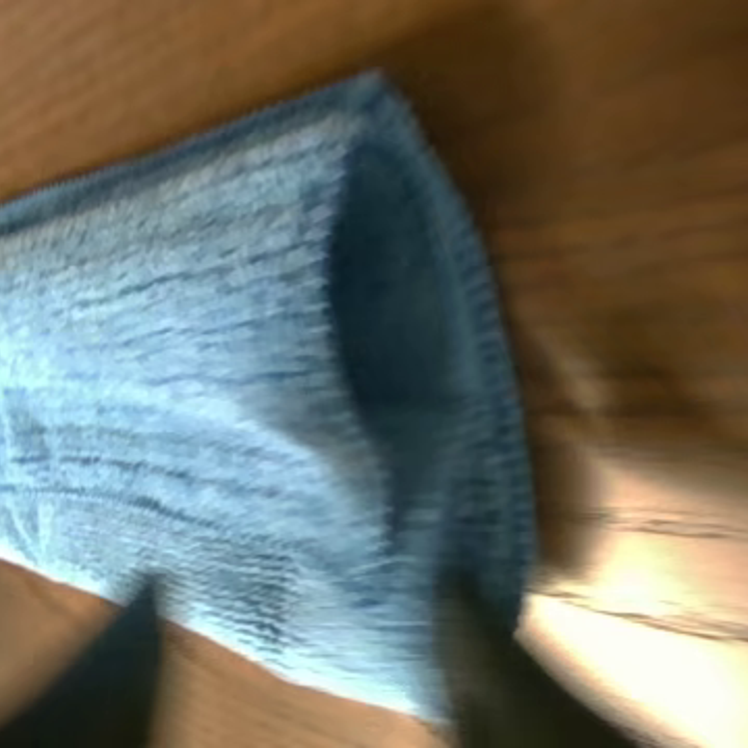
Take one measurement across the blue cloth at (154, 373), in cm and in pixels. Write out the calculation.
Real span ≈ 12.2 cm
Opposite edges: (84, 177), (258, 662)
Span in pixels = √((258 - 84)² + (662 - 177)²) = 515 px
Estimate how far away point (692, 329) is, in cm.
9.3
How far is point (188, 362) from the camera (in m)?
0.129
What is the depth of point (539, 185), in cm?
10.1
